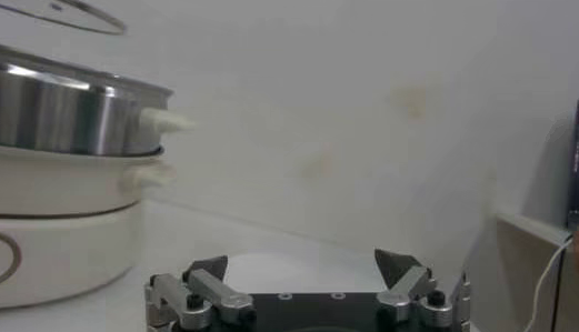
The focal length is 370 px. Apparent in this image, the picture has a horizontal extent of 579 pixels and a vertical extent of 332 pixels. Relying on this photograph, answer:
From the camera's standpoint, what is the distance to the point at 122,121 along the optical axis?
1.131ft

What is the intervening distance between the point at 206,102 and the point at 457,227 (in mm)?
572

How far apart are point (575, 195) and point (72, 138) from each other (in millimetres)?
803

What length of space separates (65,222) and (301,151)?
0.47 m

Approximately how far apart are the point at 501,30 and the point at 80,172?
761 millimetres

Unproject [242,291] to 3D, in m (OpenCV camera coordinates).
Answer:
(-0.057, 0.153, 0.442)

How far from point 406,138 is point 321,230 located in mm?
251

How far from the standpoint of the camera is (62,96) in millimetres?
296

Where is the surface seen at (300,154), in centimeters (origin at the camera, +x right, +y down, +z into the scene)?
(2.1, -2.1, 72.9)

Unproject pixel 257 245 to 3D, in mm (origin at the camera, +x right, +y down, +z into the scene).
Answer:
(-56, 138, 627)

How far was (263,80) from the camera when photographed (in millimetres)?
711

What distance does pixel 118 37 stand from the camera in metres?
0.70

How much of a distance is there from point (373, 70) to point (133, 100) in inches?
19.40

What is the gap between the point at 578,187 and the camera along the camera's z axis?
676 millimetres

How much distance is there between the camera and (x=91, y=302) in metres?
0.36

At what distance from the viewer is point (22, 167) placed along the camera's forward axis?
0.29 metres

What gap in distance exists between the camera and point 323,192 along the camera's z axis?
74.0cm

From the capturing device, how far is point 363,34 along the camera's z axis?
27.71 inches
